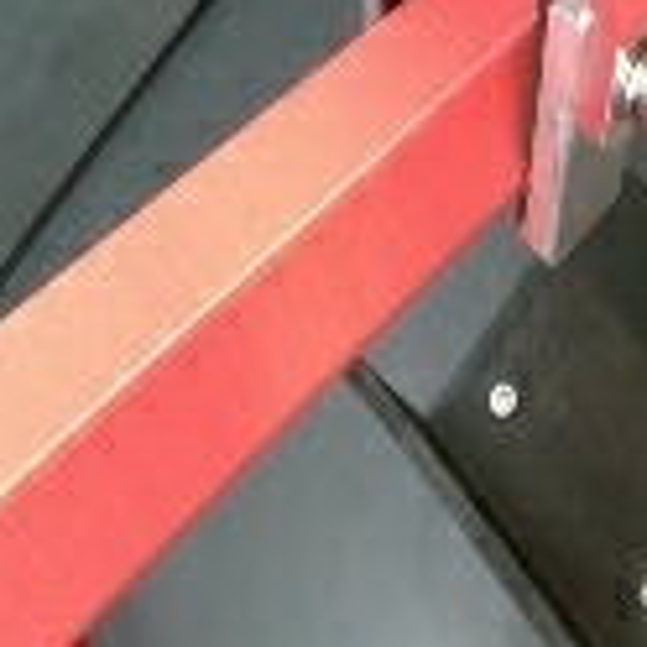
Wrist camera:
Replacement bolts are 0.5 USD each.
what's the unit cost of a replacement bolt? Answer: A replacement bolt costs 0.5 USD.
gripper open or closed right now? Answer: Can't tell, no clear gripper jaws in view.
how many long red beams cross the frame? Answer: There is one long red beam.
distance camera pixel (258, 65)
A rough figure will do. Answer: Pixel (258, 65) lies at roughly 406 mm from the camera.
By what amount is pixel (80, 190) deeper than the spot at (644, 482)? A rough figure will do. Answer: Pixel (80, 190) is more remote from the camera than the spot at (644, 482) by 158 mm.
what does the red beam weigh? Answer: Can't tell from the photo.
